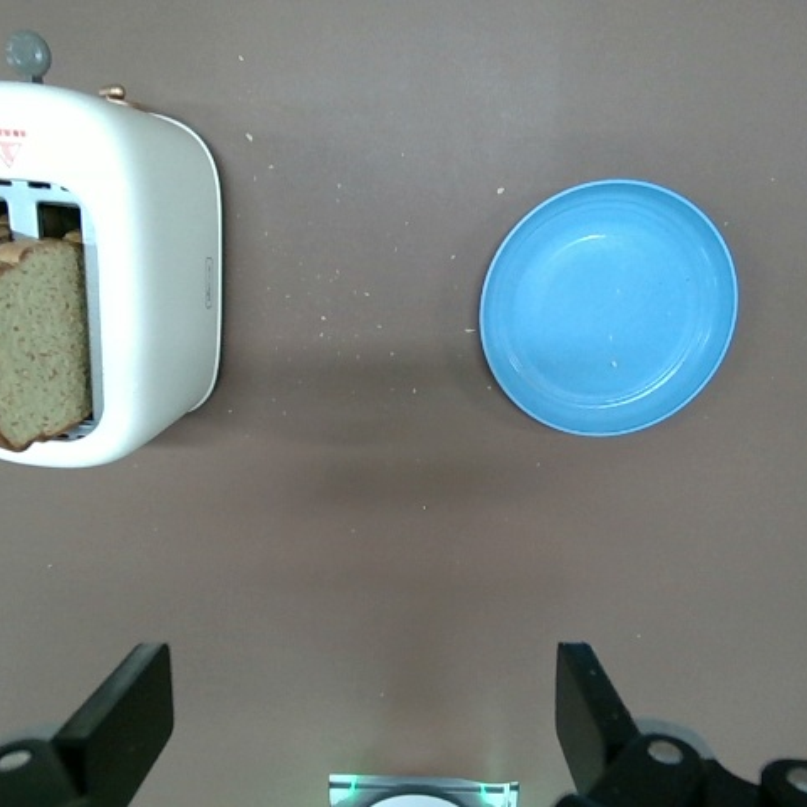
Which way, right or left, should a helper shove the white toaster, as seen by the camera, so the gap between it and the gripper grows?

Left

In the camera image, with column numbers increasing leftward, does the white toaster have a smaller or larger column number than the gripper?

Larger

